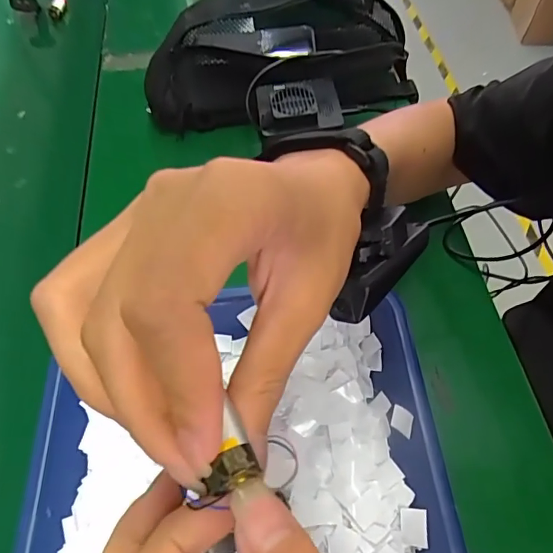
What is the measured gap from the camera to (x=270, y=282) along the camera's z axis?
153 millimetres

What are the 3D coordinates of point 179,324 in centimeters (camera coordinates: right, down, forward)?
(-2.2, 1.2, 11.0)

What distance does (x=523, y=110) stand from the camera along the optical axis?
28.7cm

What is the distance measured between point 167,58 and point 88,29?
0.29 m

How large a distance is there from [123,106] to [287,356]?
470 millimetres

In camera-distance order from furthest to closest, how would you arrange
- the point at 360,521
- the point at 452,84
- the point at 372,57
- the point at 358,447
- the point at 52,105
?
the point at 452,84
the point at 52,105
the point at 372,57
the point at 358,447
the point at 360,521

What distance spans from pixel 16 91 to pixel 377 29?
0.44 m

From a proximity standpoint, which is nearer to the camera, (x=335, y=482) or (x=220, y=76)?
(x=335, y=482)

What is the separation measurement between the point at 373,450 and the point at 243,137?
0.35m

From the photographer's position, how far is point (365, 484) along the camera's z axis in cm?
28.1

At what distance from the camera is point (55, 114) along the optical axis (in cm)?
59.4

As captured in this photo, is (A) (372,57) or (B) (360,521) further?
(A) (372,57)

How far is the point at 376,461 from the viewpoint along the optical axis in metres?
0.29

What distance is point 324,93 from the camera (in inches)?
17.84

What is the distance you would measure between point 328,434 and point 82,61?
0.62 metres

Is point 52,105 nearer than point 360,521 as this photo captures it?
No

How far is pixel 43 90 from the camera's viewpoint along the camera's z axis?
61.9 centimetres

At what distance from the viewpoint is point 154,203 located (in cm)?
13.4

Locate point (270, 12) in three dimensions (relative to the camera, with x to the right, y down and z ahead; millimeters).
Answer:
(-4, -273, 482)

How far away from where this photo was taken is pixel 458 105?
0.34 metres

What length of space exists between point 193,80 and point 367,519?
1.383 feet

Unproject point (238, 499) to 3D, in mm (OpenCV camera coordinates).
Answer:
(-10, 62, 127)

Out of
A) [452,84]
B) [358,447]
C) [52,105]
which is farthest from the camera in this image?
[452,84]
